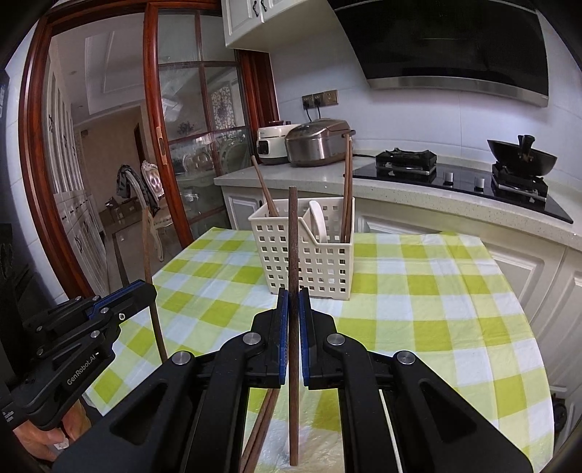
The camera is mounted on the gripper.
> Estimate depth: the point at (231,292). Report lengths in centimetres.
It's 40.9 cm away.
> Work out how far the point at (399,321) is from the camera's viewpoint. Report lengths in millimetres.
Around 288 mm.
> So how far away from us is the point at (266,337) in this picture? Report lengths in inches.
Approximately 3.2 in.
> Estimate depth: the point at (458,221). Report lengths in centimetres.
45.7 cm or so.
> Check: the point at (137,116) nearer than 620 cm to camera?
Yes
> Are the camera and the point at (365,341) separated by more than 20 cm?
Yes
